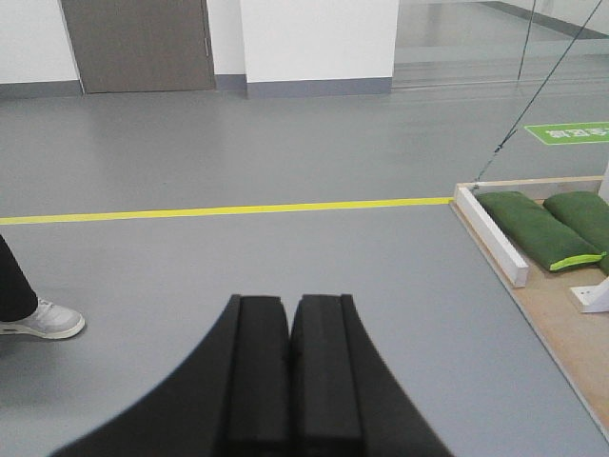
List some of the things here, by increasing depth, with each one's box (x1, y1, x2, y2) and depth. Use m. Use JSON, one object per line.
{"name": "brown wooden board", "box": [452, 205, 609, 441], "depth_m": 1.234}
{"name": "white sneaker", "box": [0, 298, 85, 339], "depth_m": 1.308}
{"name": "white wooden frame", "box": [454, 176, 603, 288], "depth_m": 1.464}
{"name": "green cushion", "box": [477, 191, 602, 272], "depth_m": 1.487}
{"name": "green cushion", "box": [543, 191, 609, 274], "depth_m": 1.608}
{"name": "green floor sign", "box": [524, 122, 609, 146], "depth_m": 2.424}
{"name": "brown door", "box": [62, 0, 214, 93], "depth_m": 3.154}

